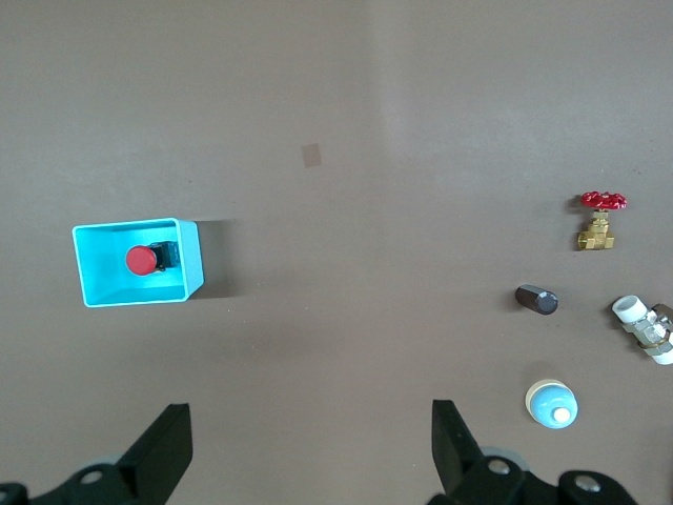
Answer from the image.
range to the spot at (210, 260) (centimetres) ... 58
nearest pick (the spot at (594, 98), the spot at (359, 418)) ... spot at (594, 98)
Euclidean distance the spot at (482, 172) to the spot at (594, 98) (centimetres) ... 17
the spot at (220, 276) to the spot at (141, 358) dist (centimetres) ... 18
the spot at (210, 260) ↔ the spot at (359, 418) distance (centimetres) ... 32
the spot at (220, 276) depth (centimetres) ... 59
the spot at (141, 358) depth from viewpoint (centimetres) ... 61
